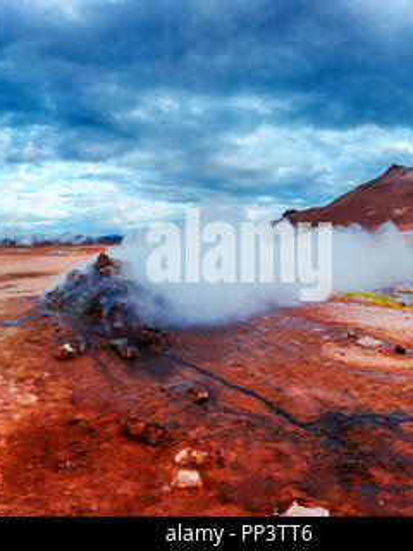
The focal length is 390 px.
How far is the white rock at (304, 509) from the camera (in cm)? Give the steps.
Edges: (281, 513), (330, 514)
True size ≈ 37.1 cm
Size in the image = √((330 - 281)² + (514 - 513)²) = 49 px
Depth = focal length · true size / size in the image = 390 · 37.1 / 49 = 295.3 cm
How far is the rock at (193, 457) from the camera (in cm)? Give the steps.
Edges: (173, 456), (208, 458)
True size ≈ 33.1 cm
Size in the image = √((208 - 173)² + (458 - 456)²) = 35 px
Depth = focal length · true size / size in the image = 390 · 33.1 / 35 = 368.8 cm
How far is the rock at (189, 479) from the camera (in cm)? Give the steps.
Edges: (173, 480), (202, 480)
True size ≈ 25.2 cm
Size in the image = 202 - 173 = 29 px
Depth = focal length · true size / size in the image = 390 · 25.2 / 29 = 338.9 cm
